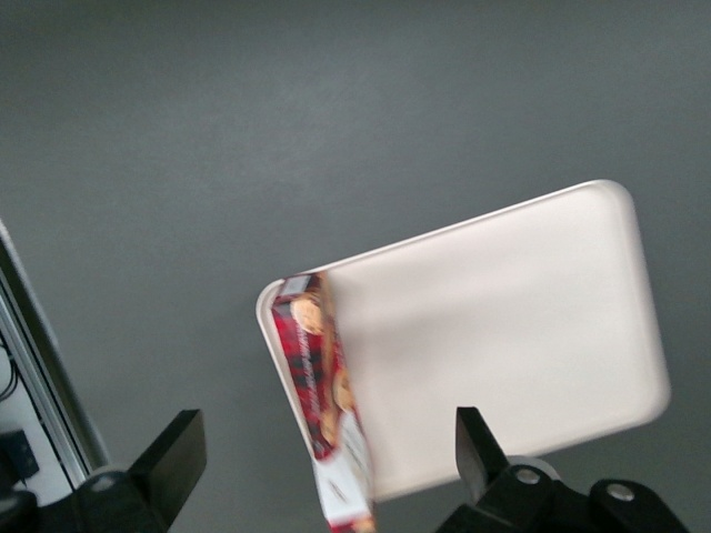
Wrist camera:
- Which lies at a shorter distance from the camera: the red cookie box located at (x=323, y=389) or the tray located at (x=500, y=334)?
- the red cookie box
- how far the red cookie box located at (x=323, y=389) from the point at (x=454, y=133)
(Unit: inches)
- roughly 9.8 in
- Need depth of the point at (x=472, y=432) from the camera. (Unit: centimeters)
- roughly 12.6 cm
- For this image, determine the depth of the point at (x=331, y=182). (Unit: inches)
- roughly 15.5 in
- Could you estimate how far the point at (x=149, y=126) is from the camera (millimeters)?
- roughly 386 mm
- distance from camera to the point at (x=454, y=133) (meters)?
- roughly 0.387 m
